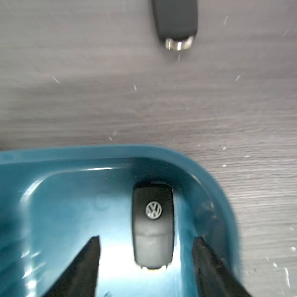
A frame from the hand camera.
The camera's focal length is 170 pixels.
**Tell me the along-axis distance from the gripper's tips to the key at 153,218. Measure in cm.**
2.5

